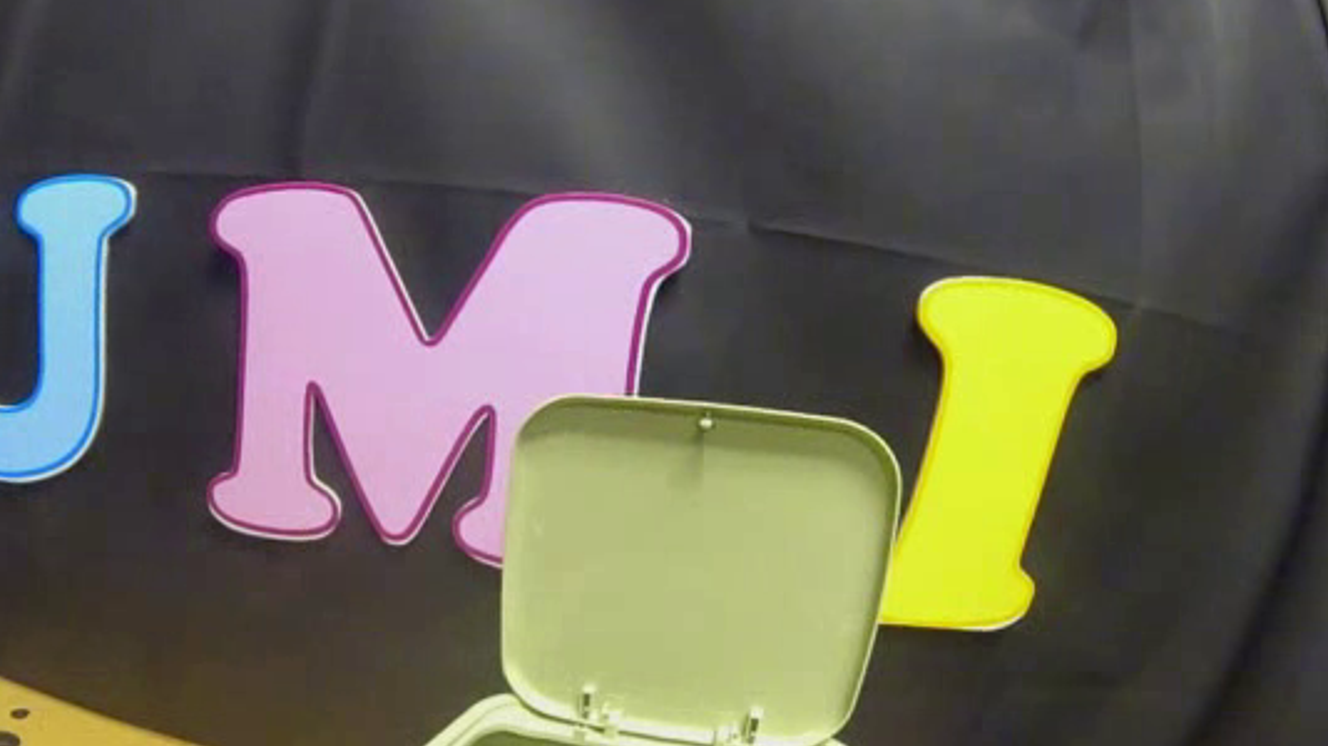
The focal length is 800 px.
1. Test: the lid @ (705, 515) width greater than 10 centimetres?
yes
